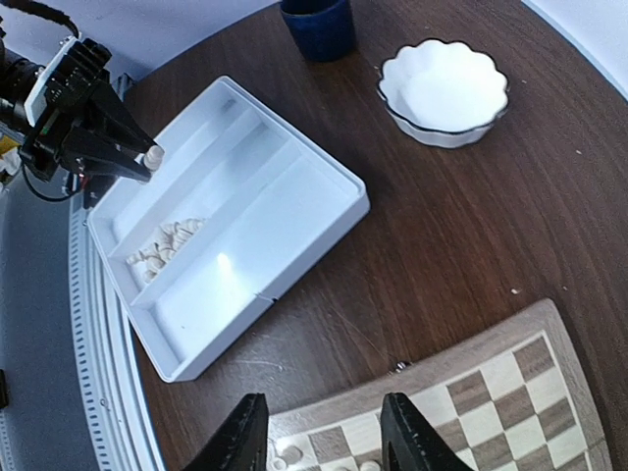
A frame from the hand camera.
Does reaching the white scalloped bowl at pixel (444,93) mean moving the hand left or right?
Right.
The gripper tips — how far from the blue cup?
39.6 cm.
quick check: the white divided plastic tray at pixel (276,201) left or right of the tool tip
Left.
Up or down from the gripper's aim in the wrist cam: how far to the white scalloped bowl?
9.7 cm up.
How far does the hand have to reach forward to get level with the white scalloped bowl?
31.2 cm.
